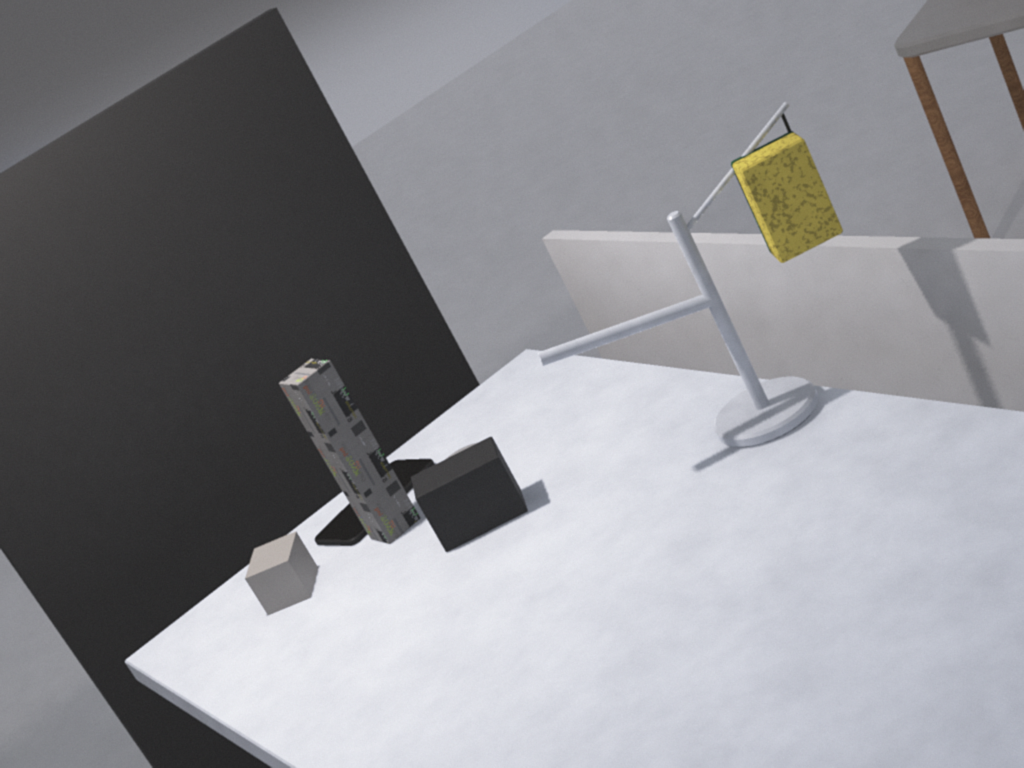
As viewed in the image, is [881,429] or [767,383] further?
[767,383]

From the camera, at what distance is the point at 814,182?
5.092 ft

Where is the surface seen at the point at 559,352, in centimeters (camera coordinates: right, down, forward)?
(4.5, -3.0, 160.3)

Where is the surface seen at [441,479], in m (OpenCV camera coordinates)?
(-0.071, 0.096, 1.712)

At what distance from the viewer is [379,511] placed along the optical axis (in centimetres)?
179.6

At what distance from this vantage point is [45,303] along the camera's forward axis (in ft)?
6.485

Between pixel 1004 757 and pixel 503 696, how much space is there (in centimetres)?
47.2

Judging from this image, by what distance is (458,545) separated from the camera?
1727mm

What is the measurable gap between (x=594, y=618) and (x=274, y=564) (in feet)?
1.398

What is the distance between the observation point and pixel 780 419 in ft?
5.308

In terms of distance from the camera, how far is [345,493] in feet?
5.944

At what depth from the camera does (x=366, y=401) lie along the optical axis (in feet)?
7.272

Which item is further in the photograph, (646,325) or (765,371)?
(765,371)

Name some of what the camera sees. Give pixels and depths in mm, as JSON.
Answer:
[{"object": "box", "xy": [350, 450], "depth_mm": 1772}, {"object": "block", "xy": [468, 494], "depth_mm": 1709}]

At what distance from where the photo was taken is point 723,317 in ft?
5.296

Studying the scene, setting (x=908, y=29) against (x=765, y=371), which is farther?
(x=908, y=29)

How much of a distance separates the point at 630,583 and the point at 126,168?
2.849 feet

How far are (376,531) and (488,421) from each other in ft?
0.744
